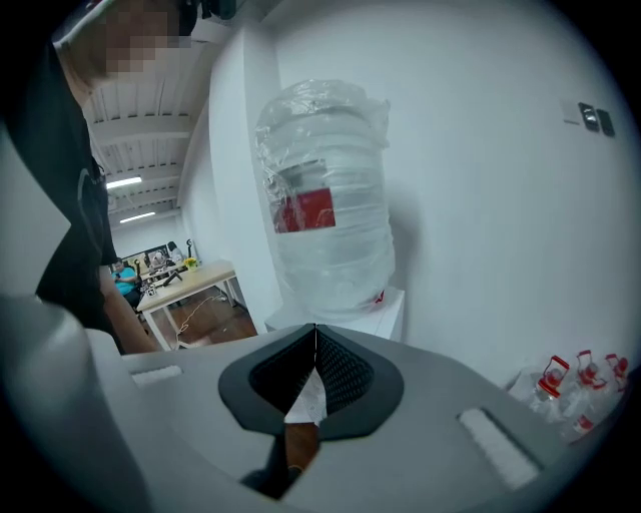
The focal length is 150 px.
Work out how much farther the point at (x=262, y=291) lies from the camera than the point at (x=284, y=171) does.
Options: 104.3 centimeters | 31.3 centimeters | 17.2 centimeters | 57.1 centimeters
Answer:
57.1 centimeters
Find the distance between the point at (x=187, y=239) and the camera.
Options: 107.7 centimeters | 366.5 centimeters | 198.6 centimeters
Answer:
366.5 centimeters
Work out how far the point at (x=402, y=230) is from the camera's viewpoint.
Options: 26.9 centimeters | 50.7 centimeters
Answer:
50.7 centimeters
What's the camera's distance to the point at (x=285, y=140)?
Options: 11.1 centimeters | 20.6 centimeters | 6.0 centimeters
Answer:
20.6 centimeters
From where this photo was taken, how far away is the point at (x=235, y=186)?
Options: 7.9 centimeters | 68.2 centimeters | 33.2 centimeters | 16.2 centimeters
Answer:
68.2 centimeters
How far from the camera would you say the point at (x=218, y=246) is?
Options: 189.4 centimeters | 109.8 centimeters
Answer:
189.4 centimeters
